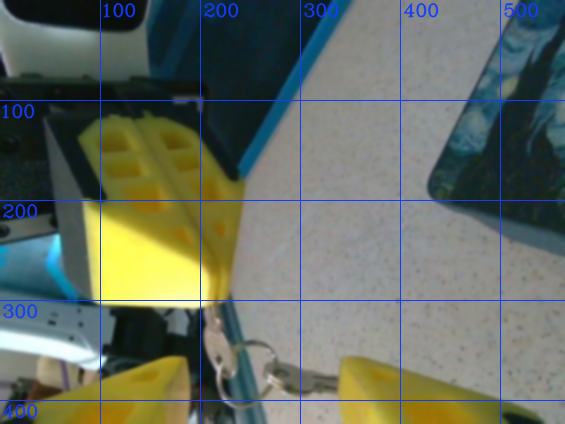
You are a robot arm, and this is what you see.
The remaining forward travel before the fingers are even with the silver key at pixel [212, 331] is 17mm.
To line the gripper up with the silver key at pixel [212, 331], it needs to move 15mm left.
